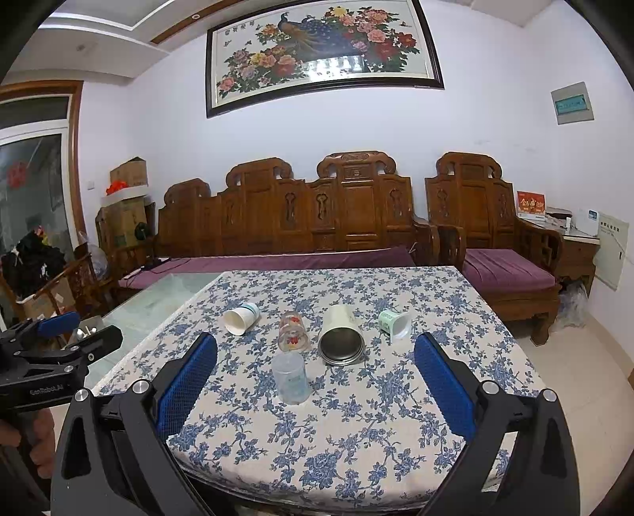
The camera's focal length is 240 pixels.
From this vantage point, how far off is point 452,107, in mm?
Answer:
1234
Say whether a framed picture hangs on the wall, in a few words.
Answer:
Yes, one does.
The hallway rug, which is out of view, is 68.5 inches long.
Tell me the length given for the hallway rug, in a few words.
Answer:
68.5 inches
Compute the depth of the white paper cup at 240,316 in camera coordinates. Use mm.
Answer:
576
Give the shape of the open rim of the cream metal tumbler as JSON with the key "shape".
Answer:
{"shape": "round"}
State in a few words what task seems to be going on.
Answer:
Picking up or sorting cups
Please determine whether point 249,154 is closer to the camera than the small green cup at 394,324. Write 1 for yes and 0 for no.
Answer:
0
